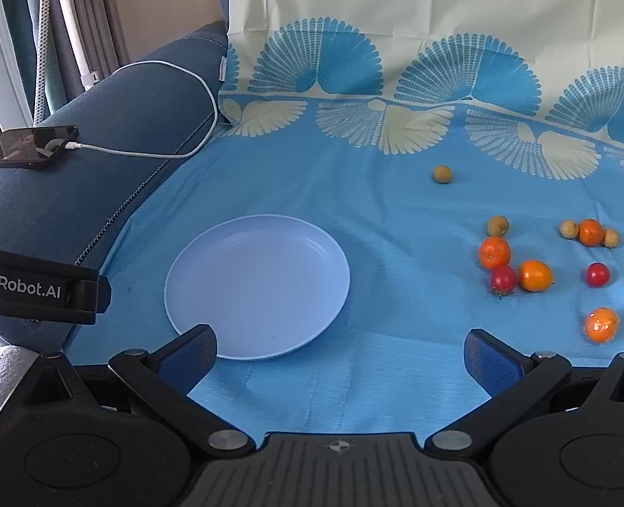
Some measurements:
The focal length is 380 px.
How far from the camera would you say the empty pale-blue round plate at [191, 285] is? (in centimetres) A rough figure will do. Digits only. 40
Distance, the empty pale-blue round plate at [191, 285] to the point at [426, 399]? (in centimetres) A rough figure will do. Digits only. 27
Is the point at [67, 84] further away from the camera than the point at [352, 1]? Reply YES or NO. YES.
Determine whether the point at [351, 210] or the point at [72, 234] is closer to the camera. point at [72, 234]
Guess how far the point at [96, 122] is from the lens. (in centimetres) A rough figure will do. Digits only. 44
Order the point at [426, 399] and the point at [455, 297] by distance to the camera: which is closest? point at [426, 399]
